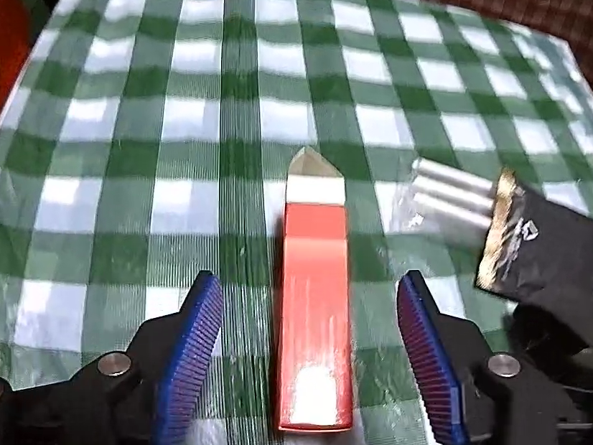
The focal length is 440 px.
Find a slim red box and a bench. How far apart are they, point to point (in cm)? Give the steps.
Slim red box: pixel (314, 312), depth ≈ 15.3 cm
Bench: pixel (166, 104), depth ≈ 24.4 cm
Offset in the image plane ≈ 12.2 cm
Depth offset = 24.4 − 15.3 = 9.1 cm
Straight-line distance = √(offset in the image plane² + depth offset²) = √(12.2² + 9.1²) = 15.2 cm
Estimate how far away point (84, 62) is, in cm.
25.1
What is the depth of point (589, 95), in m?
0.359
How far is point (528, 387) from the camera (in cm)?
6.8
